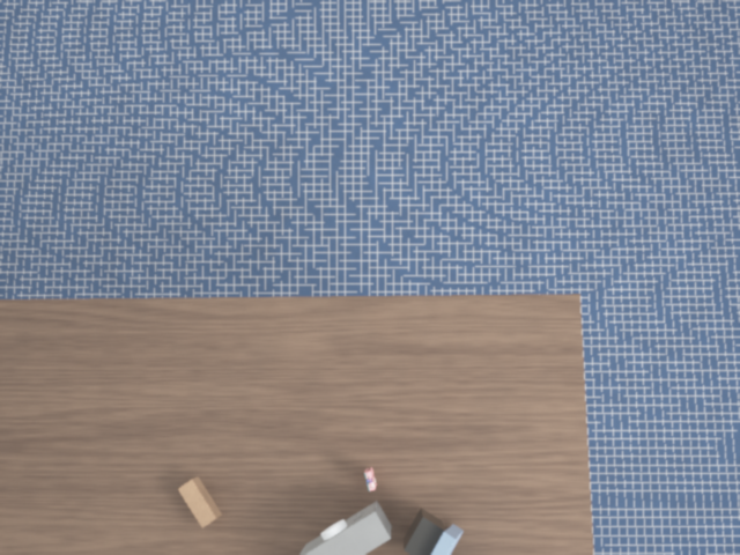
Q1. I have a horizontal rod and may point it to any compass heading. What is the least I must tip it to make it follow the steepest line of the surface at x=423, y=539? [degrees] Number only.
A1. 0

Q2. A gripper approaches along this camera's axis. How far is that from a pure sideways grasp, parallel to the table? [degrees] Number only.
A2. 80

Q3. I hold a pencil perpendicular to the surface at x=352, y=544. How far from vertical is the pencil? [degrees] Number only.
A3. 0

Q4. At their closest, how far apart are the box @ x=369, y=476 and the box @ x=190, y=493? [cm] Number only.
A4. 20

